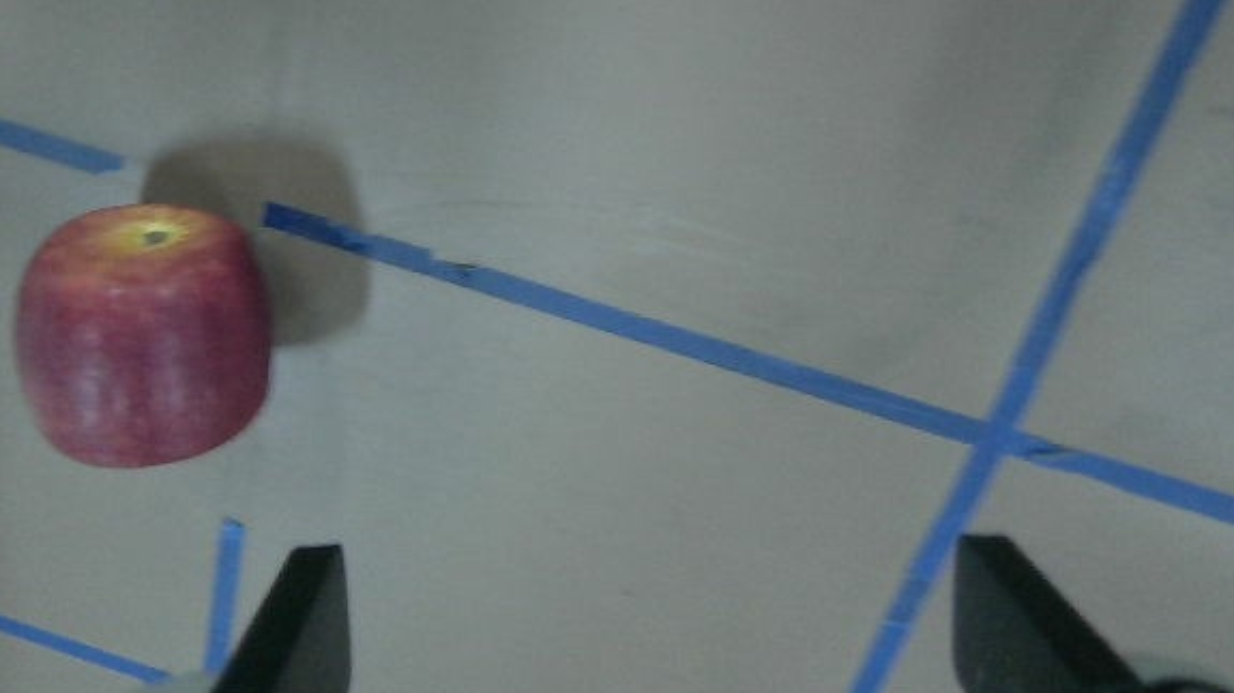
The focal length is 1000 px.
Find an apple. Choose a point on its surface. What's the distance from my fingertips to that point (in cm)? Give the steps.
Where the fingertips would meet: pixel (644, 563), depth ≈ 16.0 cm
Apple: pixel (144, 312), depth ≈ 28.5 cm
Ahead = object depth − fingertip depth = 28.5 − 16.0 = 12.5 cm
Right of the fingertips ≈ -13.3 cm
Down from the fingertips ≈ -2.7 cm
Distance = √(ahead² + right² + down²) = √(12.5² + (-13.3)² + (-2.7)²) = 18.5 cm
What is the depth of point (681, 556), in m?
0.36
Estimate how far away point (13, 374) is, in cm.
38.2
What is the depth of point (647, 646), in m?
0.38
